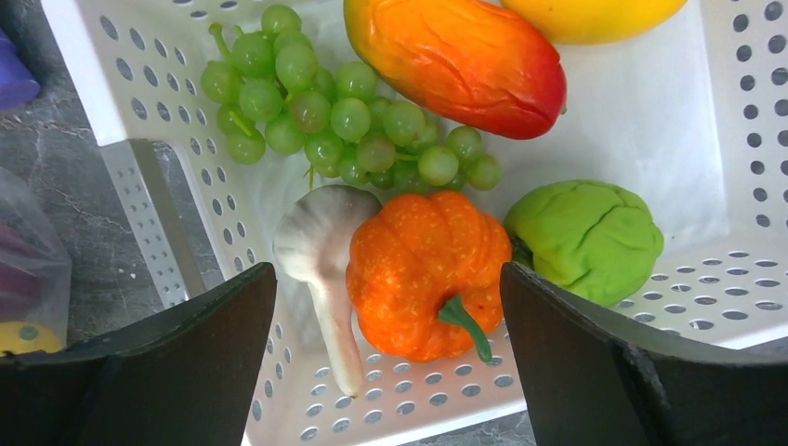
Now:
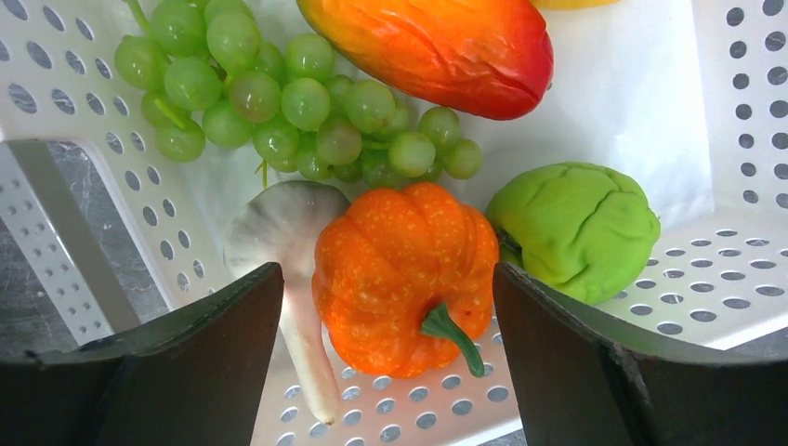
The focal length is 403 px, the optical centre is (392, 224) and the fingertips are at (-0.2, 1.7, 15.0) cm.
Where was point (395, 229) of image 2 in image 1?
[419, 227]
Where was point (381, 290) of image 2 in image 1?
[404, 278]
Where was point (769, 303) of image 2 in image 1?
[766, 316]
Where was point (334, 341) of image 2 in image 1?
[361, 323]
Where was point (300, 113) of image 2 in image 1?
[345, 127]
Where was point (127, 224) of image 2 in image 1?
[200, 212]
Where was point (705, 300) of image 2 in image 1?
[706, 311]
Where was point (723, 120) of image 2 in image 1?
[735, 147]
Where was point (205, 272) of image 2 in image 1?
[256, 259]
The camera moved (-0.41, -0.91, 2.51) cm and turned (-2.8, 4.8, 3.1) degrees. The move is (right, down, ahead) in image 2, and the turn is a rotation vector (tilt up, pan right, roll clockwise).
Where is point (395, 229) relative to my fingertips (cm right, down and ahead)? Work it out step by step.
Same point in image 1: (419, 227)
Lens distortion: small
Corrected for the turn = (419, 227) rotated by (2.8, -4.8, -3.1) degrees = (385, 207)
Disparity in y = 207 − 229 = -22 px
Pixels from centre = 207 − 224 = -17 px
Depth = (focal length × move down − pixels from centre × move ahead) ÷ disparity = (403 × (-0.91) − (-17) × 2.51) ÷ (-22) = (-366.73 − (-42.67)) ÷ (-22) = -324.06 ÷ (-22) = 14.7 cm
Right of the camera = (x − centre x) × depth ÷ focal length = (395 − 392) × 14.7 ÷ 403 = 0.1 cm
Down from the camera = (y − centre y) × depth ÷ focal length = (229 − 224) × 14.7 ÷ 403 = 0.2 cm
Offset = (right, down, depth) − fingertips = (0.1, 0.2, 14.7) − (-0.2, 1.7, 15.0) = (0.3, -1.5, -0.3) cm
Is that point where the fingertips would close? maybe
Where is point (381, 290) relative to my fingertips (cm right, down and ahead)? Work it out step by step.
Same point in image 1: (404, 278)
Lens distortion: small
Corrected for the turn = (404, 278) rotated by (2.8, -4.8, -3.1) degrees = (373, 258)
Disparity in y = 258 − 290 = -32 px
Pixels from centre = 258 − 224 = 34 px
Depth = (focal length × move down − pixels from centre × move ahead) ÷ disparity = (403 × (-0.91) − 34 × 2.51) ÷ (-32) = (-366.73 − 85.34) ÷ (-32) = -452.07 ÷ (-32) = 14.1 cm
Right of the camera = (x − centre x) × depth ÷ focal length = (381 − 392) × 14.1 ÷ 403 = -0.4 cm
Down from the camera = (y − centre y) × depth ÷ focal length = (290 − 224) × 14.1 ÷ 403 = 2.3 cm
Offset = (right, down, depth) − fingertips = (-0.4, 2.3, 14.1) − (-0.2, 1.7, 15.0) = (-0.2, 0.6, -0.9) cm
Is that point where the fingertips would close? yes
